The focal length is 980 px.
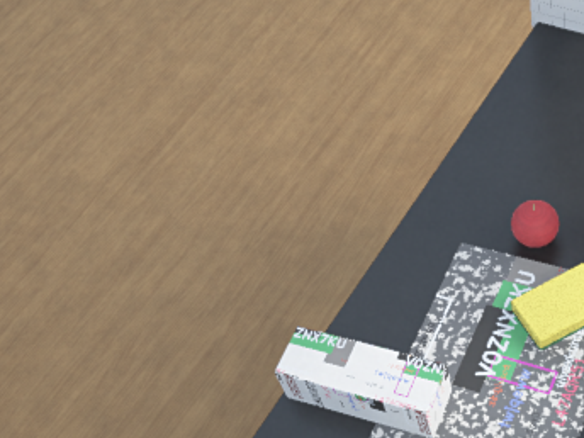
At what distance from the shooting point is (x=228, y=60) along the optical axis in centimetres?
270.9

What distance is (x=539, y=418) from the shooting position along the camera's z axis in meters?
1.160

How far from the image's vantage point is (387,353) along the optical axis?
1193mm

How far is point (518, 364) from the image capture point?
1.213m

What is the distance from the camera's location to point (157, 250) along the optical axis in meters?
2.346

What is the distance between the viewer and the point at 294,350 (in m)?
1.230

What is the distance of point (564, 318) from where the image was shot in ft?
3.962

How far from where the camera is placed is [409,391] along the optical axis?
1.153m

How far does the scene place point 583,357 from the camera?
119.6 centimetres
